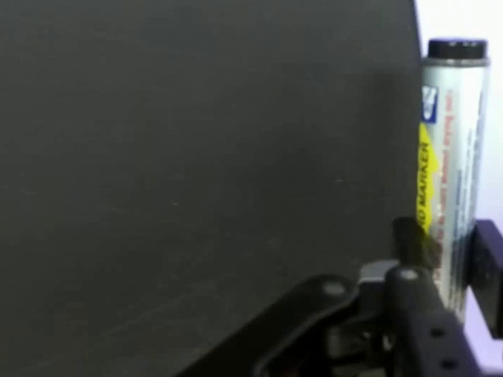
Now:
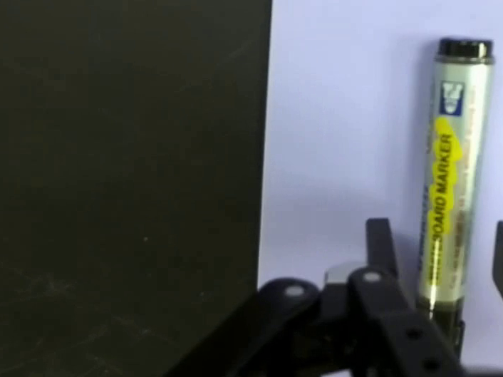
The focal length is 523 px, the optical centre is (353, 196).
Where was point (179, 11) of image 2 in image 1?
out of view
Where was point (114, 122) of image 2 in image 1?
[292, 85]
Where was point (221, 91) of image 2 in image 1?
[374, 29]
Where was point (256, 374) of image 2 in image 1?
on the gripper
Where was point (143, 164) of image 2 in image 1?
[323, 115]
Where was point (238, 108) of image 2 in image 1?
[391, 40]
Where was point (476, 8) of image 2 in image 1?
out of view
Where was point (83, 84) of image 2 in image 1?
[260, 59]
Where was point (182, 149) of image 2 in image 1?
[352, 92]
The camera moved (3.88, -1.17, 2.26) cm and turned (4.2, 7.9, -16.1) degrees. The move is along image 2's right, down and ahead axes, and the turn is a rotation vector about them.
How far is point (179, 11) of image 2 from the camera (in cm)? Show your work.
Match in image 1: out of view, so can't triangulate
Estimated depth ~ 16.0 cm
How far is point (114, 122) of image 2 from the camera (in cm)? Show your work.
Match in image 1: (292, 85)
Lens distortion: small
Without the rotation = (292, 85) rotated by (-4.2, -7.9, 16.1) degrees = (248, 99)
Parallax in x = 248 - 114 = 134 px
Pixels from centre = 248 - 353 = -105 px
Depth = (focal length * move right - pixels from centre * move ahead) / parallax = (523 * 3.88 - (-105) * 2.26) / 134 = (2029.24 - (-237.3)) / 134 = 2266.54 / 134 = 16.9 cm
